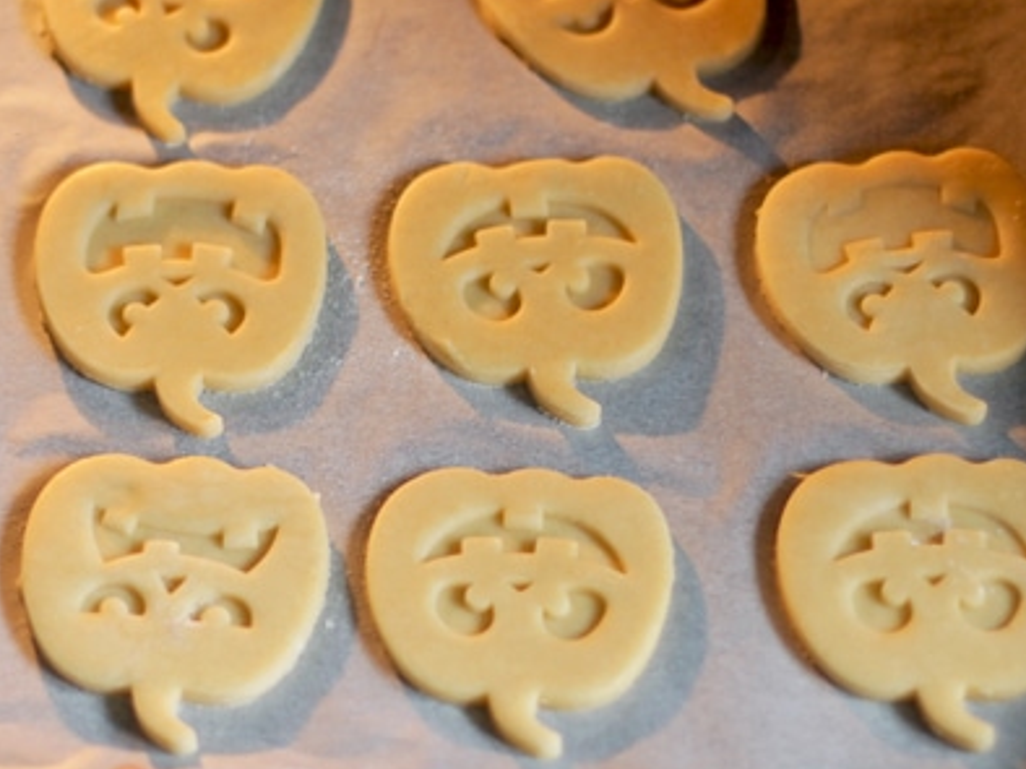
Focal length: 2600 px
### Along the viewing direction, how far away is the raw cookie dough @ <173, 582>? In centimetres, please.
60.2 centimetres.

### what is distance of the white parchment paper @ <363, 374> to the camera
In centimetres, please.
62.7 centimetres.

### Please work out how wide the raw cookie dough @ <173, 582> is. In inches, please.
2.7 inches.

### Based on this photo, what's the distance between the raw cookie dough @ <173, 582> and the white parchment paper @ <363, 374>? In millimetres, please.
70 millimetres.

